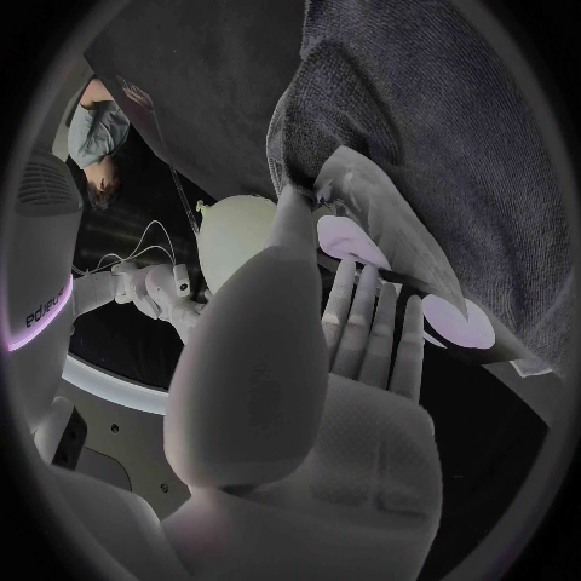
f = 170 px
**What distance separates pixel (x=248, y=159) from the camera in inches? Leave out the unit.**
6.4

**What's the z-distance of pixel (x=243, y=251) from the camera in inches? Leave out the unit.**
8.1

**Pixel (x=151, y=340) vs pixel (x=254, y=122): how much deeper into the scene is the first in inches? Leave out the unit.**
37.6

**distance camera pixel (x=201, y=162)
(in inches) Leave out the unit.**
10.3

